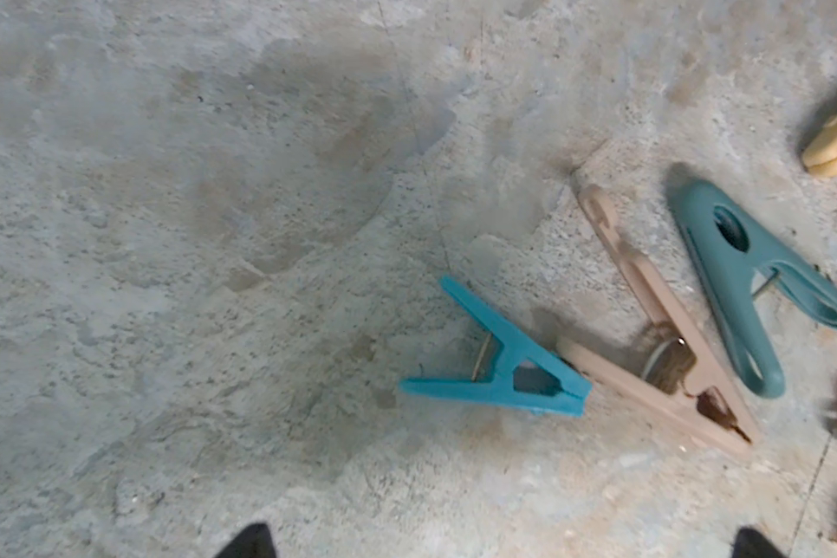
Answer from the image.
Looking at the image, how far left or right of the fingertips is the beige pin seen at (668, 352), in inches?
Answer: 1.8 to the right
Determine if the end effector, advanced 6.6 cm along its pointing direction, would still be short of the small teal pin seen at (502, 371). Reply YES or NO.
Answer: NO
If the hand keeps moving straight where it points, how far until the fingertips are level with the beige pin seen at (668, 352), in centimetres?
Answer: 6.6
